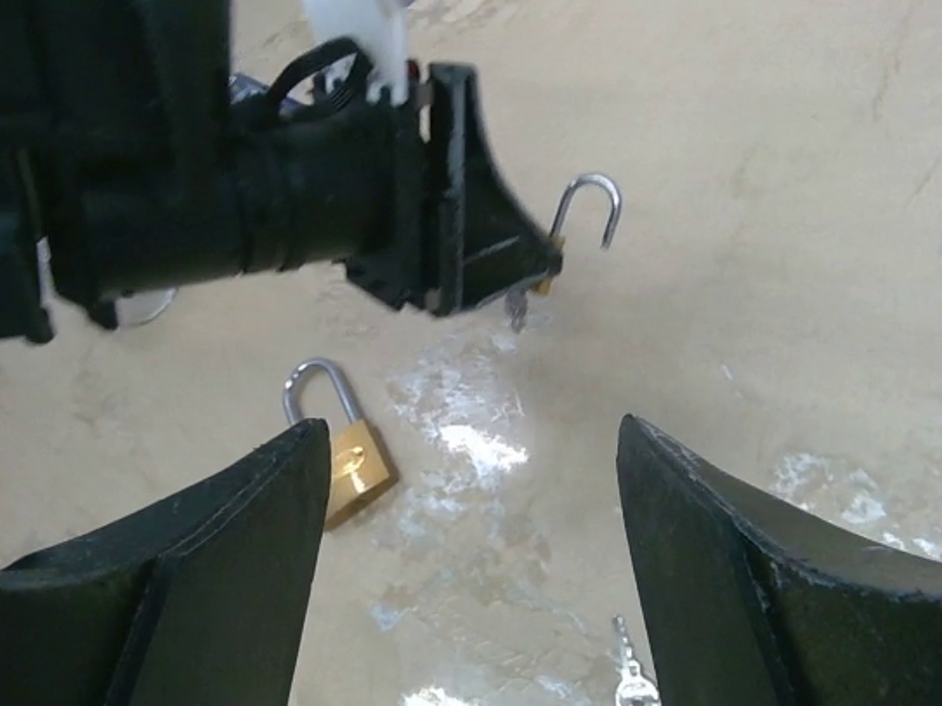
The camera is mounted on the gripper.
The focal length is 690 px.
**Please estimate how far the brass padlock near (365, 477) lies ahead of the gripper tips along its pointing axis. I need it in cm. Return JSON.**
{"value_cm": 11.6}

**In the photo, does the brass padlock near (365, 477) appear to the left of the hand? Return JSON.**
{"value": true}

